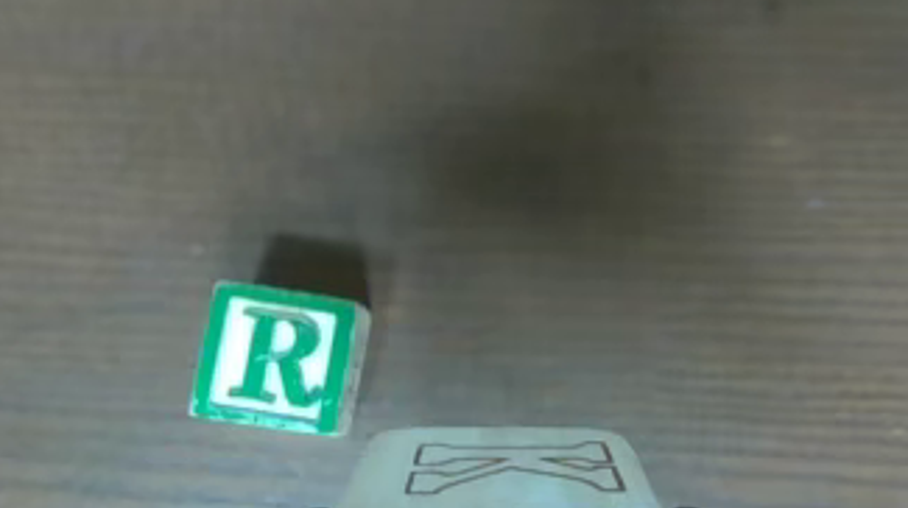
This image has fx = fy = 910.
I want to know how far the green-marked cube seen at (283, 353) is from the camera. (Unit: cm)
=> That's 18.5 cm.
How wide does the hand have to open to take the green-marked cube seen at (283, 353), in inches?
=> That'd be about 1.3 in.
